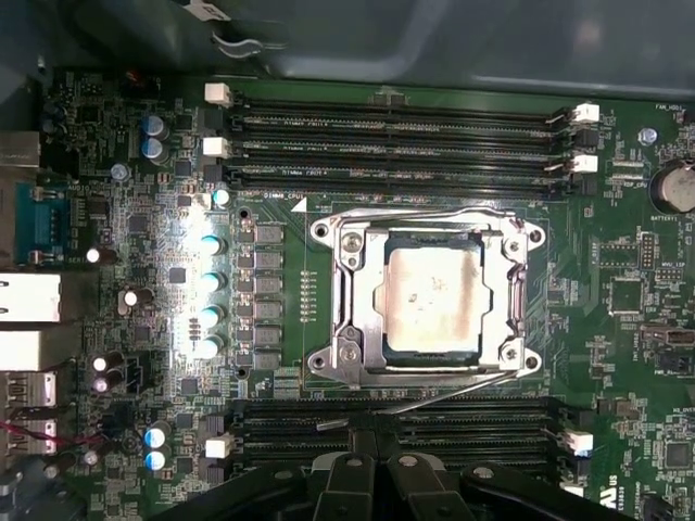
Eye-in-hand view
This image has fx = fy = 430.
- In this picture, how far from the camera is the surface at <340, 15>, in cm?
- Close to 14.2 centimetres.
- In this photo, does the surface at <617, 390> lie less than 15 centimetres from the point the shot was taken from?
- no
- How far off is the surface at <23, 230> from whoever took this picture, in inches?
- It's 6.4 inches away.
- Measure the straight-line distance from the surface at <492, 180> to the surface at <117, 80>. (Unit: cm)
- 16.3 centimetres or so.
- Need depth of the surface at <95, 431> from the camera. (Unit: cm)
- Looks like 17.5 centimetres.
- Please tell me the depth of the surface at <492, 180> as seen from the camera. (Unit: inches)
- Around 7.4 inches.
